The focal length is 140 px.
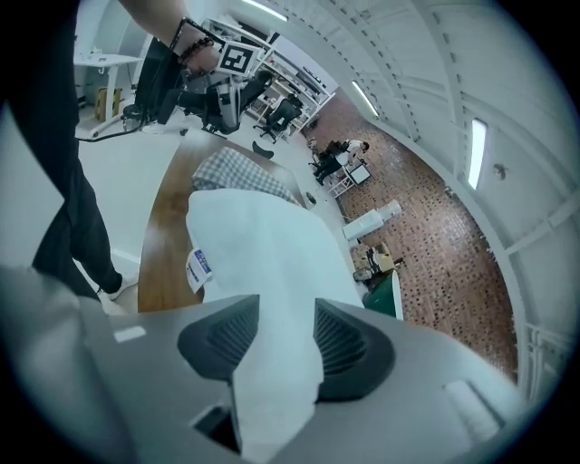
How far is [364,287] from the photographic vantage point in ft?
8.007

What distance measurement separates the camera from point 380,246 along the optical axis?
92.12 inches

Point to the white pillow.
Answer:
(258,240)

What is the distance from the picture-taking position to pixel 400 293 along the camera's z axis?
2036 mm

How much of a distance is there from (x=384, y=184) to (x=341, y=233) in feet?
5.734

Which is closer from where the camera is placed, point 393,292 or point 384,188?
point 393,292

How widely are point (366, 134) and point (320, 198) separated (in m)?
3.239

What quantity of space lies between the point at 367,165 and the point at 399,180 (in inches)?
43.42

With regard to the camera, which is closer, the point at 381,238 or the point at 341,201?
the point at 381,238

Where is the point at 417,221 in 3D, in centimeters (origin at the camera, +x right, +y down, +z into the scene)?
(259.2, -17.8, 218.9)

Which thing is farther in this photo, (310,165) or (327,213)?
(310,165)

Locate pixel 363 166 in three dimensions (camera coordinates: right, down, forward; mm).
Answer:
(1932, -1665, 3129)

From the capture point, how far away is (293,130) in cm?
366.5

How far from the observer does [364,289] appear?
2398 mm

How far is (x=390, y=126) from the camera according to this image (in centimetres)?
312.7

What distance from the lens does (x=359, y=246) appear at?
8.630 feet

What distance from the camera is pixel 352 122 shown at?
435.6 cm

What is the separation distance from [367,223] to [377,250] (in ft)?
1.967
